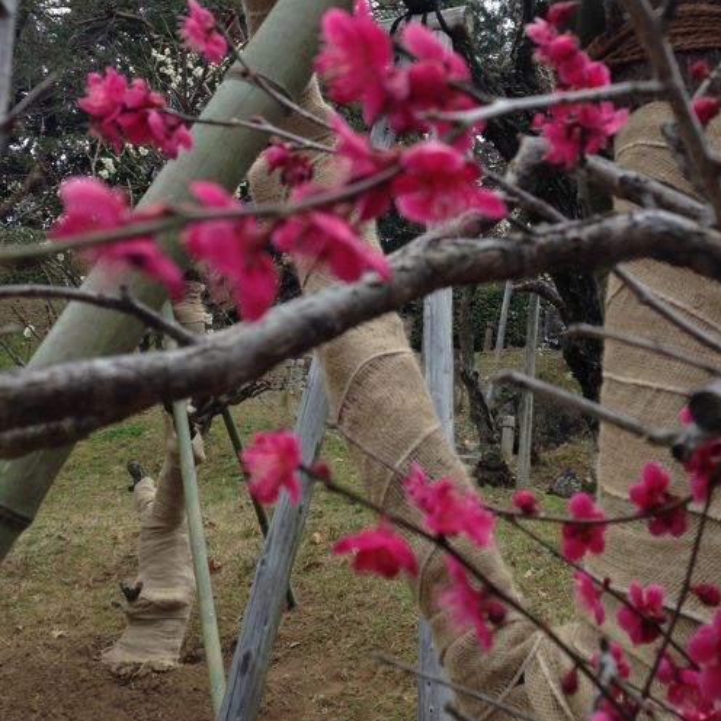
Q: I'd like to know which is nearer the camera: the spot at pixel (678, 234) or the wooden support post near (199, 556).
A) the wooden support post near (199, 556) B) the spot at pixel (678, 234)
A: B
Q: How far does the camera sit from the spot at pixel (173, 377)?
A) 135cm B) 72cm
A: A
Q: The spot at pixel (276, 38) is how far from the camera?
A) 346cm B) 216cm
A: B
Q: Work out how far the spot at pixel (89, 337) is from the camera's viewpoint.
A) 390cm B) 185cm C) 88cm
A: B
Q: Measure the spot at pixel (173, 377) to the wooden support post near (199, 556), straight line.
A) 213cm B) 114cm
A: A
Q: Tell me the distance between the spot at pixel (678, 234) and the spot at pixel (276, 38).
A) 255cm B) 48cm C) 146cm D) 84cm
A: D
